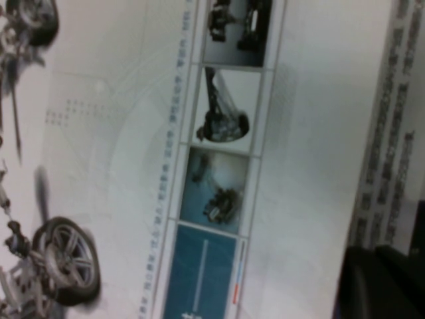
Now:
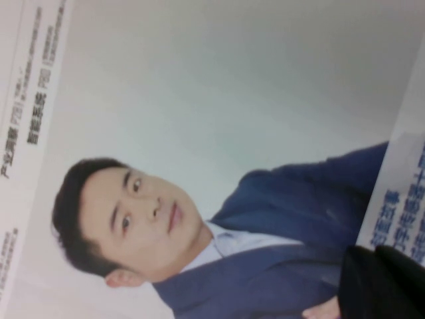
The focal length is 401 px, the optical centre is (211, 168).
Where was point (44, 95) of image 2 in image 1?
out of view
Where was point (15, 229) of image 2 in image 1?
out of view
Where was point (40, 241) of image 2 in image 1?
out of view
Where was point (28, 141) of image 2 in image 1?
out of view
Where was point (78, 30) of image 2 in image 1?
out of view
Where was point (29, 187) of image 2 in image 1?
out of view
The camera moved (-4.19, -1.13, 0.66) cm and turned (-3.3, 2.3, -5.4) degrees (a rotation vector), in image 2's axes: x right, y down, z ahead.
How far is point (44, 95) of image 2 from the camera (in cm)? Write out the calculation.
Same point in image 1: out of view, so can't triangulate
Estimated depth: about 16.8 cm
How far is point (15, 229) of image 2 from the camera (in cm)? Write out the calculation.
Same point in image 1: out of view, so can't triangulate
Estimated depth: about 17.6 cm
